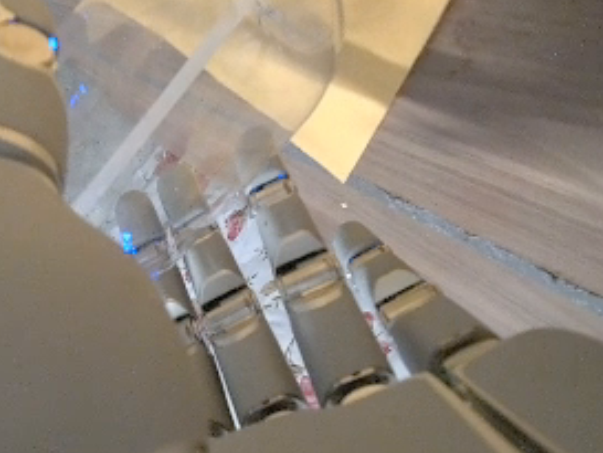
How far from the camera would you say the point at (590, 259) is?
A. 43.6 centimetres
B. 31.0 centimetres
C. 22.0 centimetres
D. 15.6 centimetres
C
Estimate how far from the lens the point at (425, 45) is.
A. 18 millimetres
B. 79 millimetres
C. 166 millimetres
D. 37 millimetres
C
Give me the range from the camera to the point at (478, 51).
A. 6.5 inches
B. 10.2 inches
A
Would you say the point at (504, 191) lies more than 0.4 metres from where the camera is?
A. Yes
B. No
B
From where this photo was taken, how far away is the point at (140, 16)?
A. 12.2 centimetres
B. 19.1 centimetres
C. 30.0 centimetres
A
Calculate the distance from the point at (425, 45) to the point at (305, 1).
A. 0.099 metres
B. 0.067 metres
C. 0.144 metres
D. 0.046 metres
D
